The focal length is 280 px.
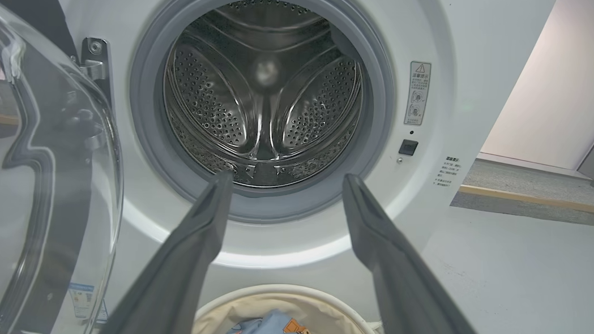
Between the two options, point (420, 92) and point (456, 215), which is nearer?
point (420, 92)

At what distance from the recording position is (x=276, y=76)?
646mm

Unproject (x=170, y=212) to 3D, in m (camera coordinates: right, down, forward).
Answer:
(-0.182, 0.065, 0.403)

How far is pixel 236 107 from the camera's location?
27.12 inches

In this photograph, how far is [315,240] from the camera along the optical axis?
1.528 feet

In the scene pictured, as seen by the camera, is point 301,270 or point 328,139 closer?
point 301,270

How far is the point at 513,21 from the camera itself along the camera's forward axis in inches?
11.46

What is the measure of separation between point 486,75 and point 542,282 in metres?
0.936

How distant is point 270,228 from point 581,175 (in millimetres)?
1925

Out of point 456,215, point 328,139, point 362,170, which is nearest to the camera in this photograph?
point 362,170

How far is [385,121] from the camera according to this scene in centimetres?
35.8

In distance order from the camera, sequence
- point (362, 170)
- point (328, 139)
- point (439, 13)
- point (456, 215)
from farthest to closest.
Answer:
1. point (456, 215)
2. point (328, 139)
3. point (362, 170)
4. point (439, 13)

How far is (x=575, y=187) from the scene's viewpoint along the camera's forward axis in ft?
4.406

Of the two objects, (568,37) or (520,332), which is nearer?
(520,332)

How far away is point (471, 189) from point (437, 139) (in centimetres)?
109.4

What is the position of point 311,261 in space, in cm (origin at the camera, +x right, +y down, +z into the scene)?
(2.2, 15.2, 46.1)

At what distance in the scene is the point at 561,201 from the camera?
119.2cm

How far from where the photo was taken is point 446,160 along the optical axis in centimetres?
38.1

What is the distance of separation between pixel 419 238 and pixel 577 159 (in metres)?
1.780

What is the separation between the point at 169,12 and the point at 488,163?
157.2 cm

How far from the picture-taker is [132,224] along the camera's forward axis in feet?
1.271

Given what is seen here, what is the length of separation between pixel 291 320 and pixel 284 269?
0.254ft

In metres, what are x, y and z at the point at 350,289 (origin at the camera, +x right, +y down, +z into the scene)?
(0.096, 0.220, 0.515)
